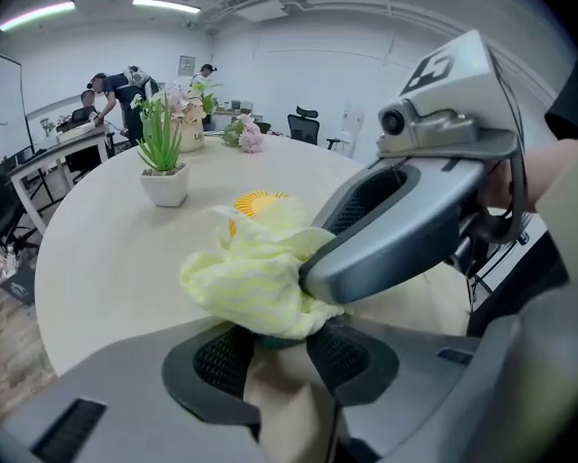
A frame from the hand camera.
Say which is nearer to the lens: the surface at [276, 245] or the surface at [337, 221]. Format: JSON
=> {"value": "surface at [276, 245]"}
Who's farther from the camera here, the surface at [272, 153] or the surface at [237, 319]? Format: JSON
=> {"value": "surface at [272, 153]"}
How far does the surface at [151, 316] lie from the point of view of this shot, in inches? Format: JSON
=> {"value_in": 3.4}
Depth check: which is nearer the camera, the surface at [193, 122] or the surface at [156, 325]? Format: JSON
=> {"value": "surface at [156, 325]"}
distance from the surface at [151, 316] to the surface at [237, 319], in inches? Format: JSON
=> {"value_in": 3.3}
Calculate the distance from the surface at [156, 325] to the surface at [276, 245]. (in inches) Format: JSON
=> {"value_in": 4.3}
